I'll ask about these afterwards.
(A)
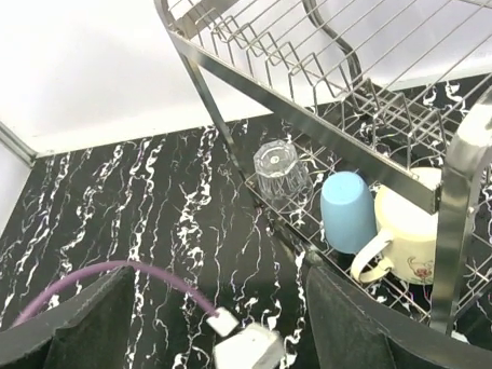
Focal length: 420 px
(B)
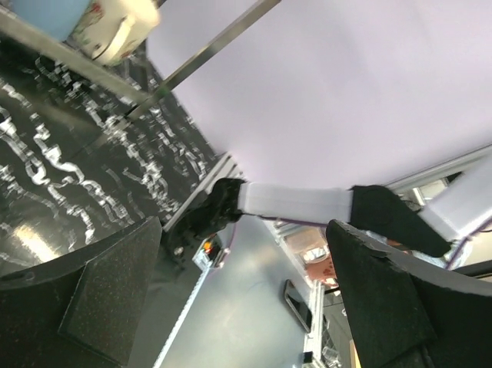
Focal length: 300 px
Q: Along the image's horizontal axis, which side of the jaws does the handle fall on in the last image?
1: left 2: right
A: 1
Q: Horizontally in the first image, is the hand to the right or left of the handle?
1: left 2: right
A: 1
